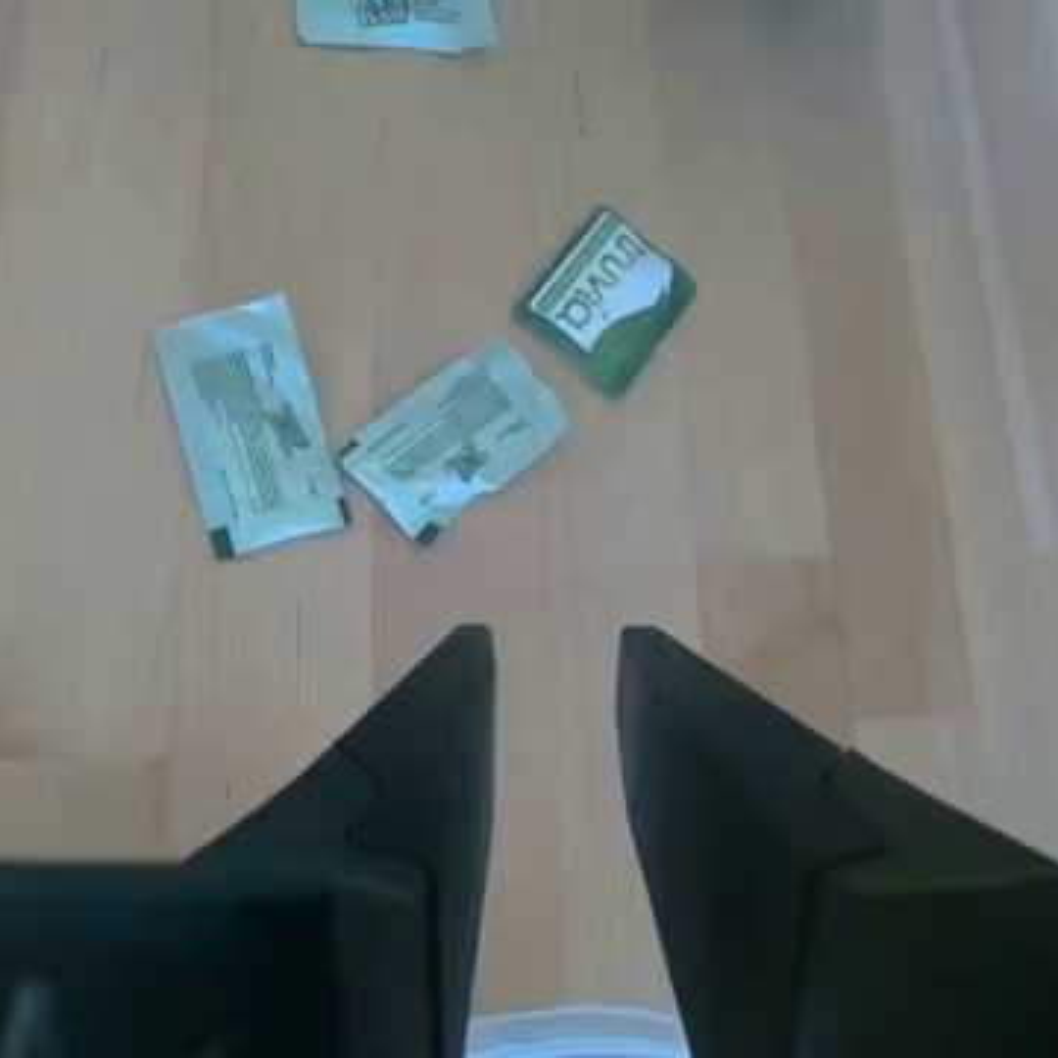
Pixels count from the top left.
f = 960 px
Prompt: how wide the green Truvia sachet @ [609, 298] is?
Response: 3.8 centimetres

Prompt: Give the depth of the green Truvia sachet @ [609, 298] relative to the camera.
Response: 28.0 centimetres

